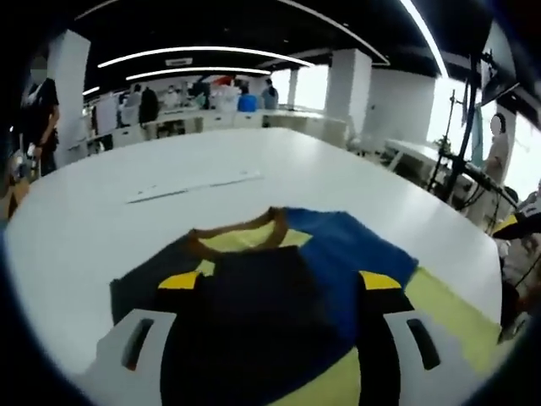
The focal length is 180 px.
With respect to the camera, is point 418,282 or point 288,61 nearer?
point 418,282

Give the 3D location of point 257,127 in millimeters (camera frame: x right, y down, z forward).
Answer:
(-267, -961, 2199)

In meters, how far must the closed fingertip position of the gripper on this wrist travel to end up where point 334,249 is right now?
0.106

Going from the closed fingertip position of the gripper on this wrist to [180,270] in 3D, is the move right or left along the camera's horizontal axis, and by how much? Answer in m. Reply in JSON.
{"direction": "left", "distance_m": 0.099}

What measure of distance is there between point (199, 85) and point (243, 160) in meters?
5.951

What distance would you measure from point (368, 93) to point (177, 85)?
18.074 feet

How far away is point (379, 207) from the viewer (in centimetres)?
31.1

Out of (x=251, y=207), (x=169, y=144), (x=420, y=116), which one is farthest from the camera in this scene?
(x=420, y=116)

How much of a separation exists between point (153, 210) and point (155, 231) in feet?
0.195

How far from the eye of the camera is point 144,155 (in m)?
0.487

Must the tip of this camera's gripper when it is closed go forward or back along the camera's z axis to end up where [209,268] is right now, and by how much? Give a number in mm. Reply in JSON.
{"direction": "forward", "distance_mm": 43}

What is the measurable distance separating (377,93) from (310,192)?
4640 millimetres

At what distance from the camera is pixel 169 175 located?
0.355m

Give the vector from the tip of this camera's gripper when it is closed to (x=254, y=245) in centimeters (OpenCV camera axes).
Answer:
(-2.5, 0.1, 7.8)

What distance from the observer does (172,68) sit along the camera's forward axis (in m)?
3.729

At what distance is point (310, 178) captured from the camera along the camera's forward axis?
1.295ft

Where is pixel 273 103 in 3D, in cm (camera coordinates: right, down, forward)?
(-9.2, -201.2, 333.4)

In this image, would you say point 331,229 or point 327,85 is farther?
point 327,85

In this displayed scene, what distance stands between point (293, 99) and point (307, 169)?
5715mm

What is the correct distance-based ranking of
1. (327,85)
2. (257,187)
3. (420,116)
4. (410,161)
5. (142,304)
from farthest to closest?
(327,85)
(420,116)
(410,161)
(257,187)
(142,304)

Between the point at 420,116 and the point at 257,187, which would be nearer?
the point at 257,187

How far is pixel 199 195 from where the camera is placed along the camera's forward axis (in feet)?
0.972

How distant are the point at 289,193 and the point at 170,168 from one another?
1.006 feet

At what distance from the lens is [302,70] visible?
462.5 centimetres

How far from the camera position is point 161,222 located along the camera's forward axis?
221mm

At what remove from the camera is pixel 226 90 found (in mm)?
1917

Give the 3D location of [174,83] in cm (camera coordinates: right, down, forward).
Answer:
(-327.2, -372.5, 407.8)
